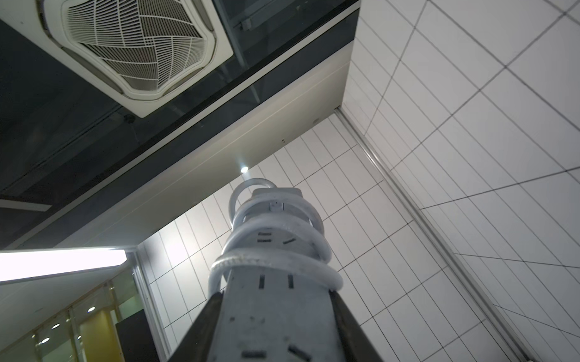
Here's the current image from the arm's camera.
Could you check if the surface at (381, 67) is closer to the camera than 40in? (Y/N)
Y.
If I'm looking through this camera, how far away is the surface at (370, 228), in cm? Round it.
Close to 80cm.
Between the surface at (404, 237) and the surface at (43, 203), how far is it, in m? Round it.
They're about 2.66m apart.
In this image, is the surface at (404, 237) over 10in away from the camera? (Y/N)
Y.
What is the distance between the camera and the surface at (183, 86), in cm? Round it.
Depth: 162cm.
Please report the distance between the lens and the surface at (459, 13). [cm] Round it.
It's roughly 34cm from the lens.
